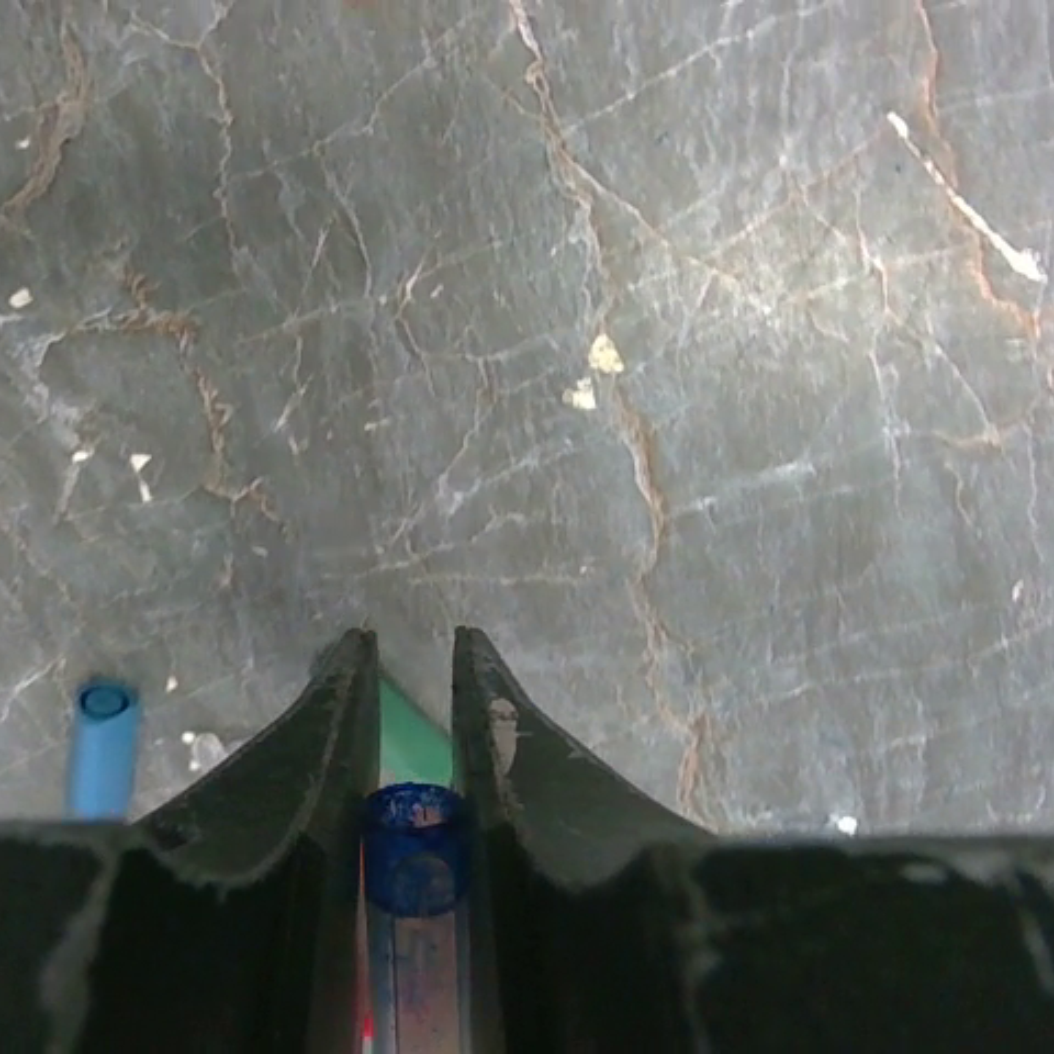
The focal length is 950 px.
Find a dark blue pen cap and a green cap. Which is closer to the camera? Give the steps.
Dark blue pen cap: pixel (413, 844), depth: about 10.3 cm
Green cap: pixel (413, 736), depth: about 18.0 cm
Depths: 10.3 < 18.0
Closer: dark blue pen cap
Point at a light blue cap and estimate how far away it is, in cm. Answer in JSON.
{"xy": [102, 749], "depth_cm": 18.2}
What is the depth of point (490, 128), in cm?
13.1
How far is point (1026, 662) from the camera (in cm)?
16.6
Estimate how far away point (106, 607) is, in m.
0.176
